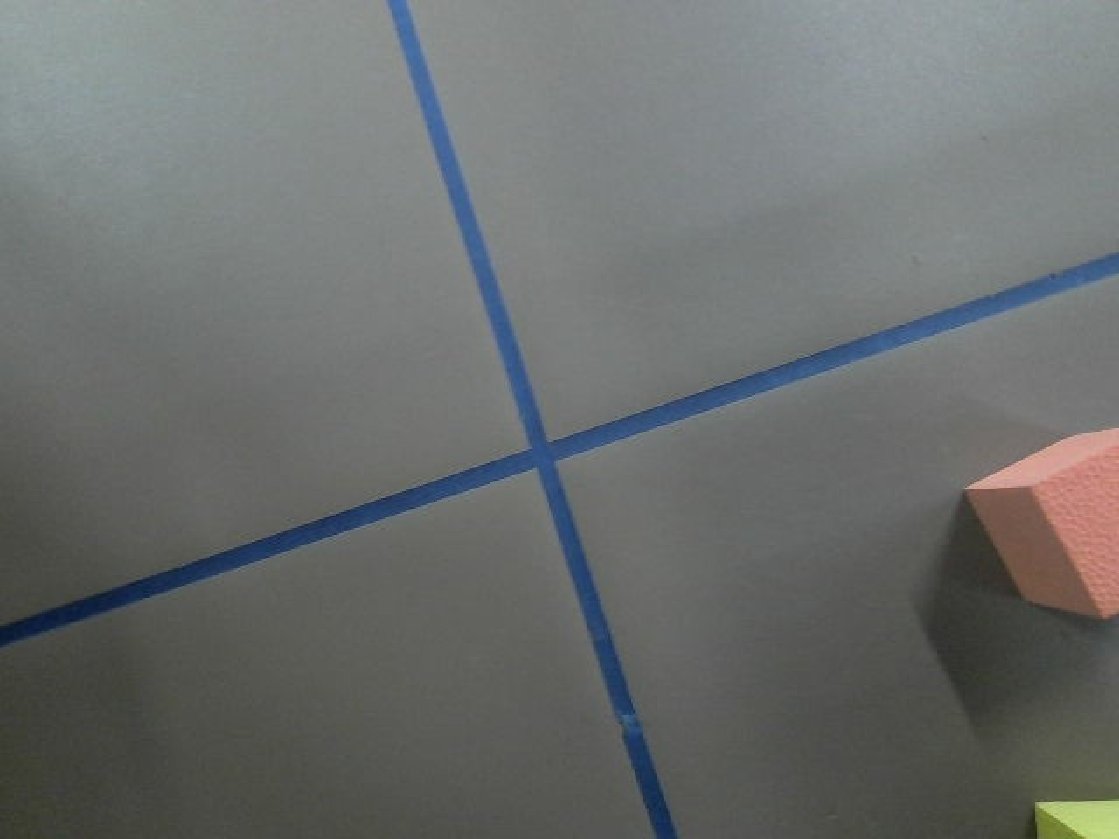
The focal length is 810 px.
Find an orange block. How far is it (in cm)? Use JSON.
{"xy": [1046, 511], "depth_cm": 33.0}
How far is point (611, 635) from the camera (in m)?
0.395
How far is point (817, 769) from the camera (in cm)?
38.3
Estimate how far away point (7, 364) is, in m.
0.427
